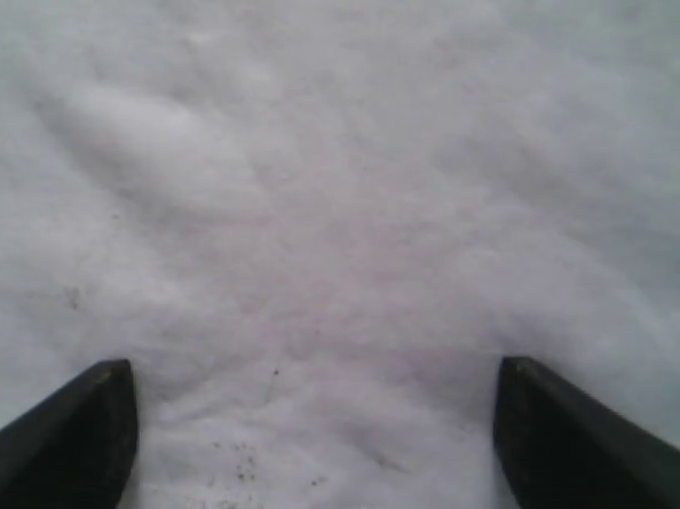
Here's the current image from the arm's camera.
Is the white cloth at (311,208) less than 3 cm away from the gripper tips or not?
No.

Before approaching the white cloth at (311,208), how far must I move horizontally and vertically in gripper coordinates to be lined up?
Left: 0.2 cm, then up: 4.0 cm.

